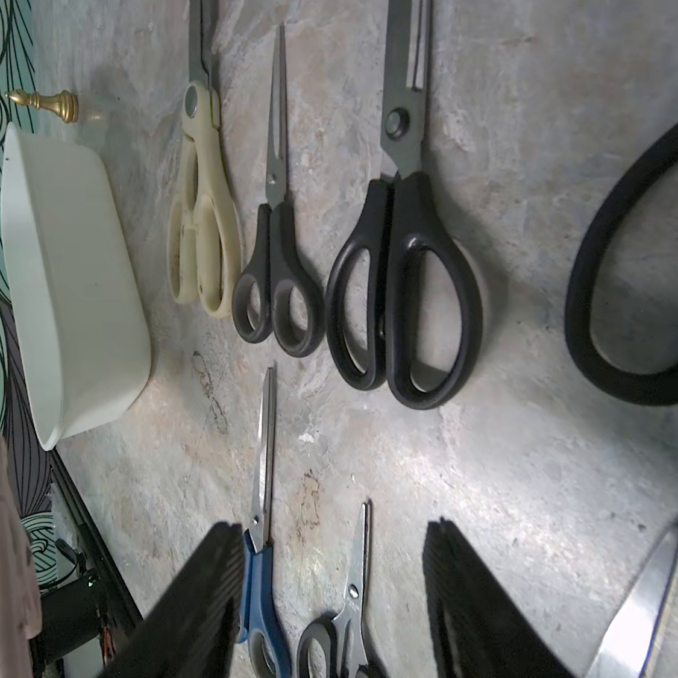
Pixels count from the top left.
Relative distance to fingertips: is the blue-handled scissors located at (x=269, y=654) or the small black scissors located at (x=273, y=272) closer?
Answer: small black scissors
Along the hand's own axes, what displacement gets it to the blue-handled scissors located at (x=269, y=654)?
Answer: left: 1.3 inches, down: 6.9 inches and forward: 2.4 inches
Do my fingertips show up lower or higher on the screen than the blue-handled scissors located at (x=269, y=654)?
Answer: higher
